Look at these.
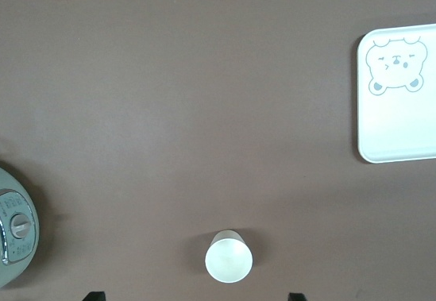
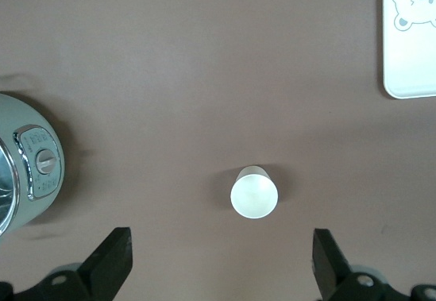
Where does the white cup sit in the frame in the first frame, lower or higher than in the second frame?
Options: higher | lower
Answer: lower
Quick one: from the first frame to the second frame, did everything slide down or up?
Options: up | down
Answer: up
